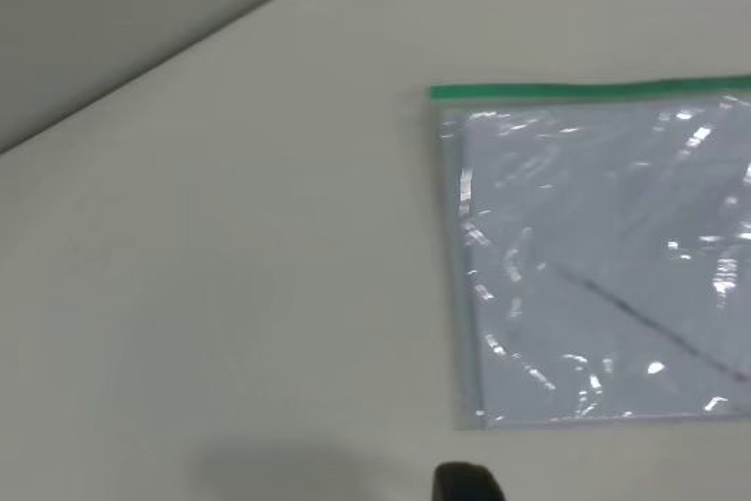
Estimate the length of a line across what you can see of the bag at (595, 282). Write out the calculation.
Physical span ≈ 23.7 cm
Edge pixels: (590, 85), (600, 421)
Span in the image = sqrt((600 - 590)^2 + (421 - 85)^2) = 336 px
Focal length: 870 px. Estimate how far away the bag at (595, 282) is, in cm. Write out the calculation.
Depth = focal length * physical span / span in the image = 870 * 23.7 / 336 = 61.4 cm
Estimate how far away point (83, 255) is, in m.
0.614
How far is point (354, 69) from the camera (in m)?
0.633
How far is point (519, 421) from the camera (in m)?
0.586
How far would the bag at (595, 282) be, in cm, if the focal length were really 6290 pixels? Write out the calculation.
Depth = focal length * physical span / span in the image = 6290 * 23.7 / 336 = 443.7 cm
